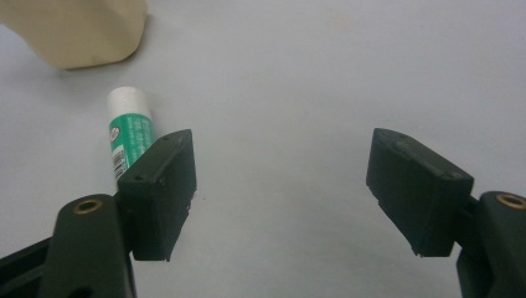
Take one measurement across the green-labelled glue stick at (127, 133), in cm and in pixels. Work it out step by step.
Physical size ≈ 2.3 cm
Opposite edges: (110, 136), (152, 129)
Apparent size = sqrt((152 - 110)^2 + (136 - 129)^2) = 43 px
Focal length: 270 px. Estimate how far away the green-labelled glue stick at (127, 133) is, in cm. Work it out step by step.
Distance from the camera = focal length * physical size / apparent size = 270 * 2.3 / 43 = 14.4 cm
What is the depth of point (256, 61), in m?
0.205
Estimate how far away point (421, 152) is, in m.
0.082
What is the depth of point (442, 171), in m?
0.071
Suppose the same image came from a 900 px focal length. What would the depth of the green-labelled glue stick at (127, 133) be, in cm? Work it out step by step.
Distance from the camera = focal length * physical size / apparent size = 900 * 2.3 / 43 = 48.1 cm
